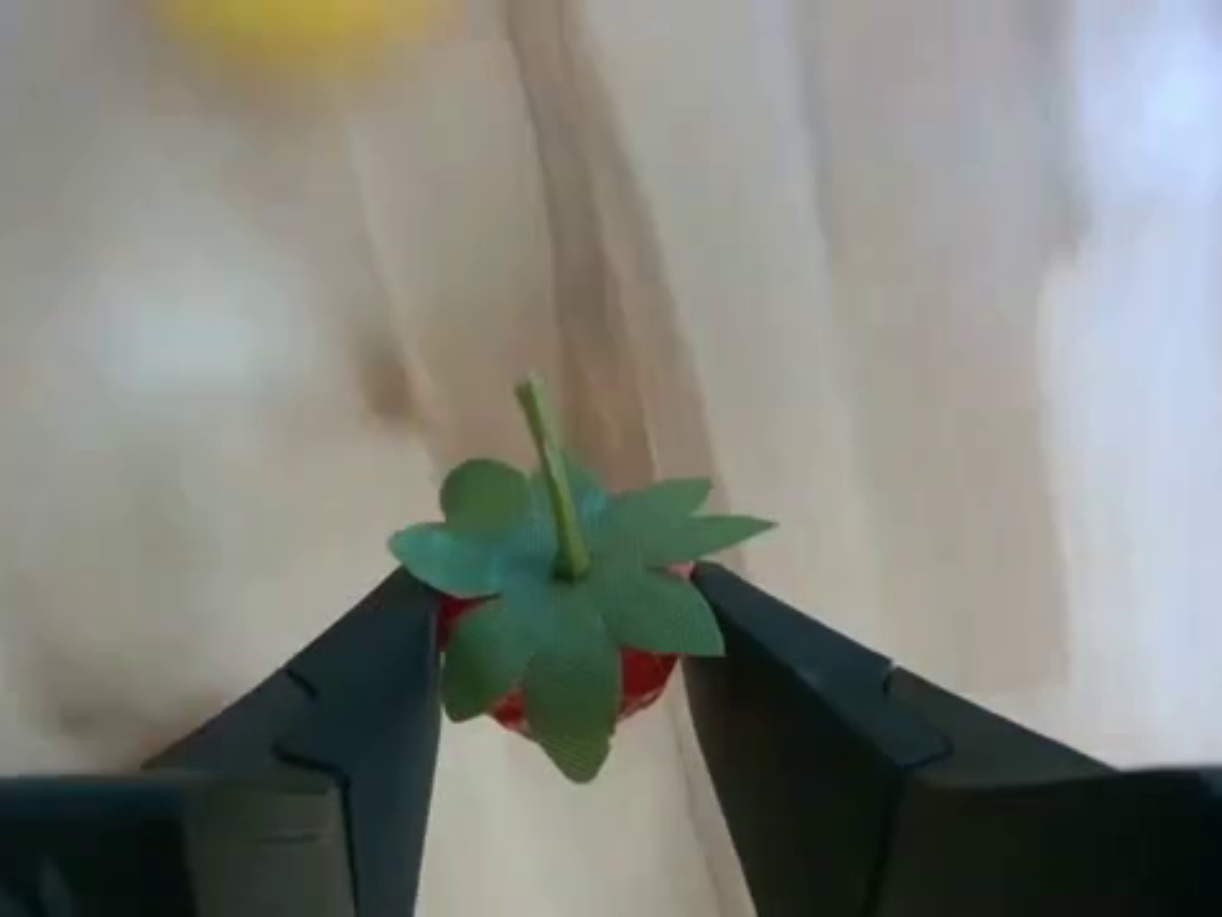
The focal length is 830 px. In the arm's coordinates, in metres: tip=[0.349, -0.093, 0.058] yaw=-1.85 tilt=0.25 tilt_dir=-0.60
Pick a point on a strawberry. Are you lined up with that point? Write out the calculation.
Strawberry: pixel (553, 559)
Where the gripper would land: (585, 600)
Error right in the picture ≈ -0.005 m
Error up in the picture ≈ 0.008 m
Picture right, in the arm's axes = (cos(yaw), sin(yaw)) = (cos(-1.85), sin(-1.85)) = (-0.276, -0.961)
Picture up, in the arm's axes = (-sin(yaw), cos(yaw)) = (0.961, -0.276)
Move = error right × picture right + error up × picture up = -0.005 × (-0.276, -0.961) + 0.008 × (0.961, -0.276) = (0.009, 0.003) m
Target = tip + move = (0.349, -0.093) + (0.009, 0.003) = (0.358, -0.090) m
Length of the move = √(0.009² + 0.003²) = 0.009 m
Lined up (within 0.02 m)? 0.009 < 0.02, so yes
